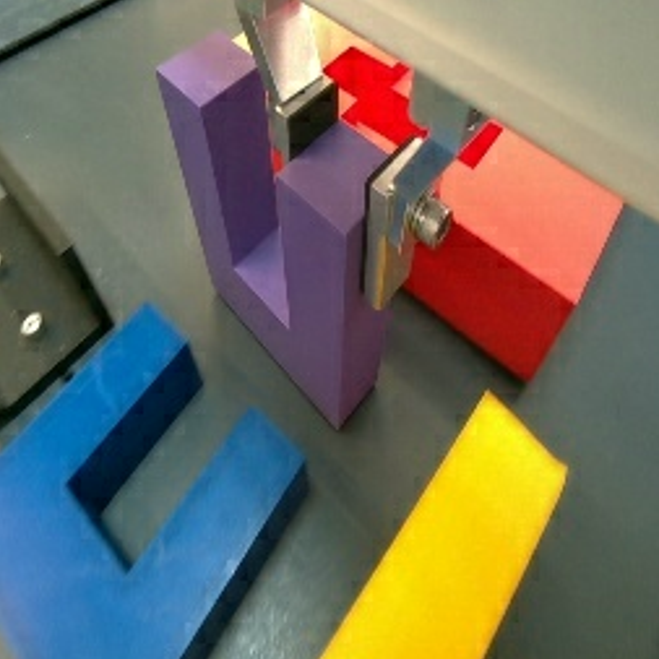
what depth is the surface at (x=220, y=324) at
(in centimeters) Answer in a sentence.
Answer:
The camera sees the surface at (x=220, y=324) at a depth of 22.7 centimeters.
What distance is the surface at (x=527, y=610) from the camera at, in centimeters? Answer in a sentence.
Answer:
The distance from the camera to the surface at (x=527, y=610) is 16.6 centimeters.
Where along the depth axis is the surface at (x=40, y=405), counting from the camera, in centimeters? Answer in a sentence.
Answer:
Seen from the camera, the surface at (x=40, y=405) lies at a depth of 20.5 centimeters.
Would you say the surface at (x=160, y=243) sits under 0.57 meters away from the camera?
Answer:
Yep.
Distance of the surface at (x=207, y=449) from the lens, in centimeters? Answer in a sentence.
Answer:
In this image, the depth of the surface at (x=207, y=449) is roughly 19.5 centimeters.
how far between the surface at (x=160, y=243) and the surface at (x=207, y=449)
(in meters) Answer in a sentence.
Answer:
The straight-line distance between the surface at (x=160, y=243) and the surface at (x=207, y=449) is 0.114 meters.
